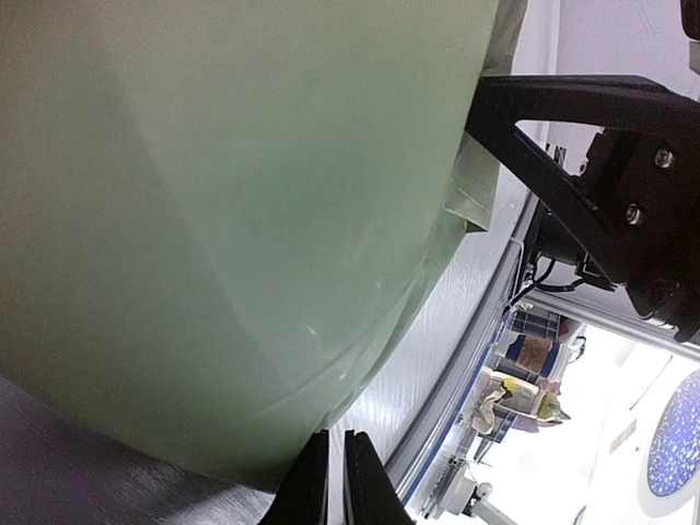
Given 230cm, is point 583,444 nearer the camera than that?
no

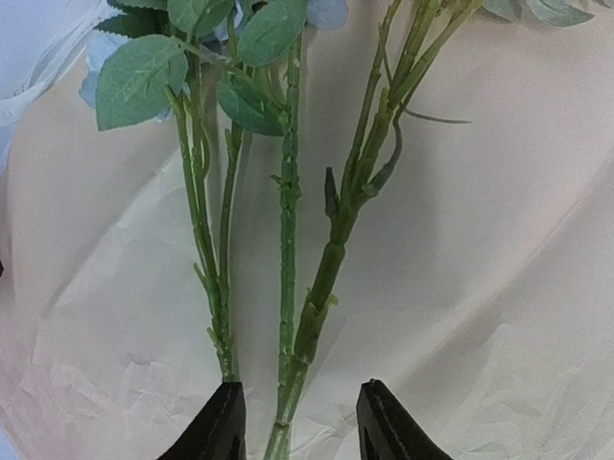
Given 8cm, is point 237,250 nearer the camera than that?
no

